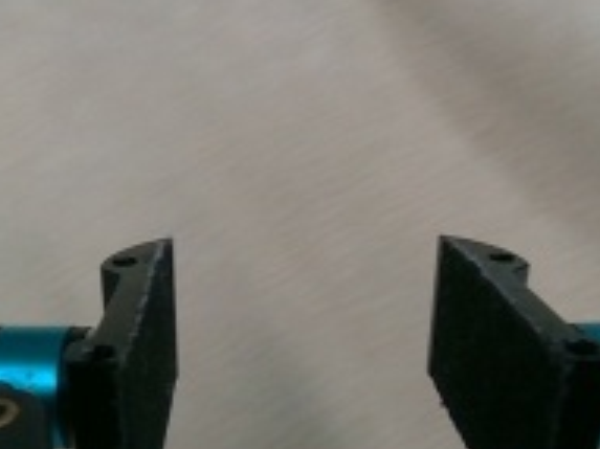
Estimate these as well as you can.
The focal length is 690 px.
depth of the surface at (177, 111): 7.8in
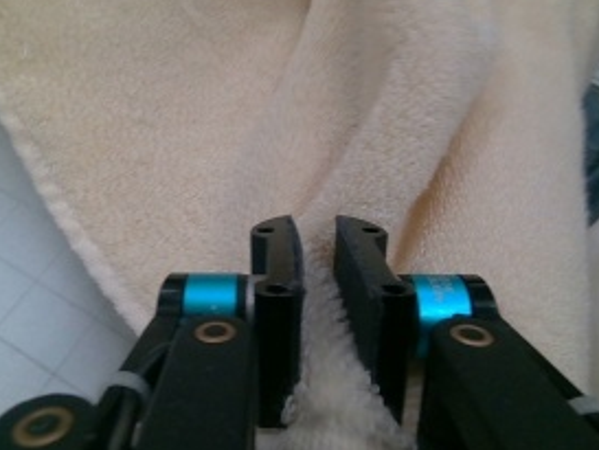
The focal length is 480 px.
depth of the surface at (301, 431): 3.6in
